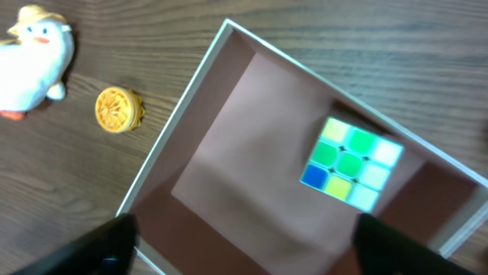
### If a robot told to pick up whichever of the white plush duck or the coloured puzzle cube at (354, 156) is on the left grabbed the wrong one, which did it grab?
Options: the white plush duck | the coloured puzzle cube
the coloured puzzle cube

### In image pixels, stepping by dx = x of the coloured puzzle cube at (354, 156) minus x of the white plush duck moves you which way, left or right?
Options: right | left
right

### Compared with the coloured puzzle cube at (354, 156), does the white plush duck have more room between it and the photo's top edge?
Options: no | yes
no

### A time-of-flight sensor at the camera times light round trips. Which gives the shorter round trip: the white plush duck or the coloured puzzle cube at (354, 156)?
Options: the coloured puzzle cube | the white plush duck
the coloured puzzle cube

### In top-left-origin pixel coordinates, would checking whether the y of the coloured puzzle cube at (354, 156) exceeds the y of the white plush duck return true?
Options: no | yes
yes

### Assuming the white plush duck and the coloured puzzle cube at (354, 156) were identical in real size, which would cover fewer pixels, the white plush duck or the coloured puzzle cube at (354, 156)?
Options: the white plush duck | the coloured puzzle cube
the white plush duck

